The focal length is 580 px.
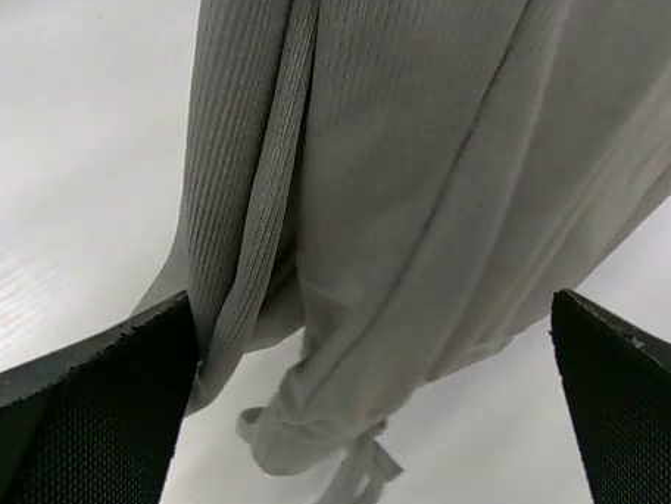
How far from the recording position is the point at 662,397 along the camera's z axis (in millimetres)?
87

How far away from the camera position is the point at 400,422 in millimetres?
346

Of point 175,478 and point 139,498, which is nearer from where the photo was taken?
point 139,498

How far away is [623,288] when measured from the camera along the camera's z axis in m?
0.417

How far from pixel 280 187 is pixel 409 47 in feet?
0.112

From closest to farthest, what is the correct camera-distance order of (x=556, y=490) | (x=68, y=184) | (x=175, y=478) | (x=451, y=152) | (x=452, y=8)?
1. (x=452, y=8)
2. (x=451, y=152)
3. (x=175, y=478)
4. (x=556, y=490)
5. (x=68, y=184)

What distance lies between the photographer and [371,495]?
32.6 centimetres

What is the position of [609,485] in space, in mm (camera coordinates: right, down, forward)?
(54, 46, 110)

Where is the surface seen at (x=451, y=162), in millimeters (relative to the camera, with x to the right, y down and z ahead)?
(23, -17, 111)

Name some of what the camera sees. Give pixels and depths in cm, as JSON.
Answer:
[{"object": "grey-beige trousers", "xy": [433, 117], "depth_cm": 10.3}]

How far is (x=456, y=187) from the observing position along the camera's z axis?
4.53 inches

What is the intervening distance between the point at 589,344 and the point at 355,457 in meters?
0.235

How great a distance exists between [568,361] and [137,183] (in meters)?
0.317

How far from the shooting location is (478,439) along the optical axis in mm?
350

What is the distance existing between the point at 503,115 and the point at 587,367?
2.28 inches

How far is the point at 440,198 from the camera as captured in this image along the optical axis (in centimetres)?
11.6

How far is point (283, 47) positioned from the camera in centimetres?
9.2

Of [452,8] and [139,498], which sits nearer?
[452,8]
